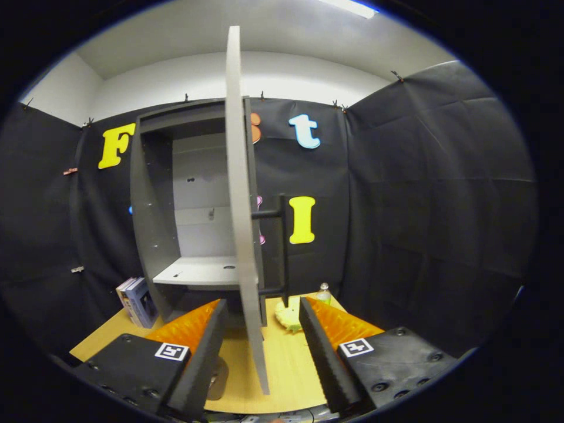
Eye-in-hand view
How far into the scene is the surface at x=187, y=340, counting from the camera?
Looks like 6.9 cm.
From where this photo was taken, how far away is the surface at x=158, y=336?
I'd say 6.5 cm.
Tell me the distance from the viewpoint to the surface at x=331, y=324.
I'd say 9.1 cm.
